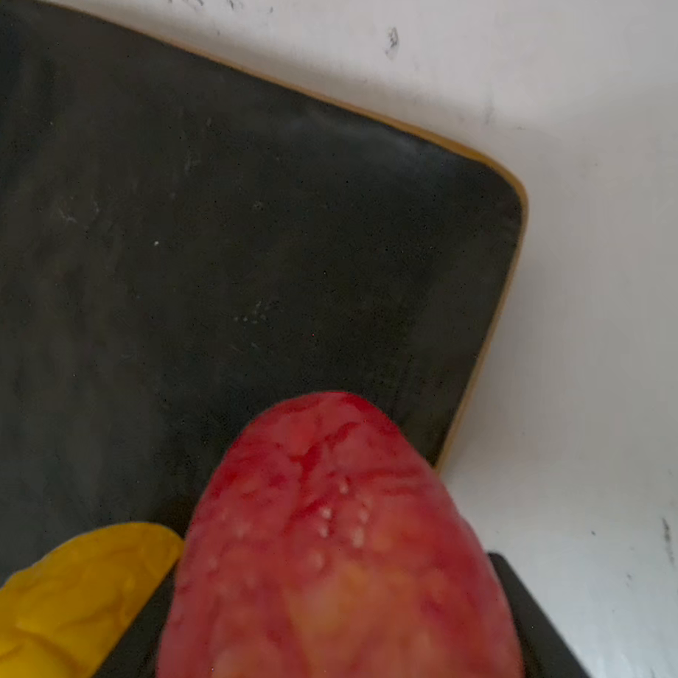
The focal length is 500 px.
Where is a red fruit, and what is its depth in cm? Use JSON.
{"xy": [343, 639], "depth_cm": 6.0}
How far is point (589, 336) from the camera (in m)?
0.137
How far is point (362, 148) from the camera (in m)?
0.141
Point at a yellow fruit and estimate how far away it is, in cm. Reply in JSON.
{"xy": [4, 676], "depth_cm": 9.2}
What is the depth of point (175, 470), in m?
0.148
